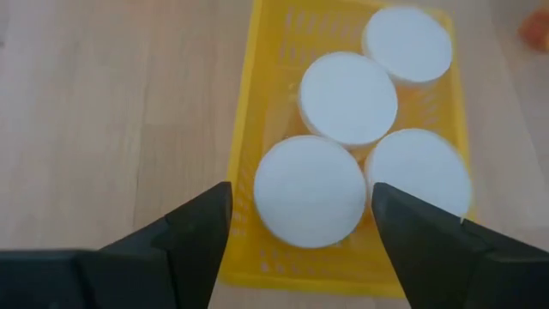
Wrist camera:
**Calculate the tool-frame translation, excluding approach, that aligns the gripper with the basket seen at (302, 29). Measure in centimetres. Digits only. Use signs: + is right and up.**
[0.6, 6.8]

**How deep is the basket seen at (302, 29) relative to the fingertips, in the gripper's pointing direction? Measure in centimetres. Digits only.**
9.1

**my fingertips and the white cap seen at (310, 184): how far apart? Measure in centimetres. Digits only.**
0.8

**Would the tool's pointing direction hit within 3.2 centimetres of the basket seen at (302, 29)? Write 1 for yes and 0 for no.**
0

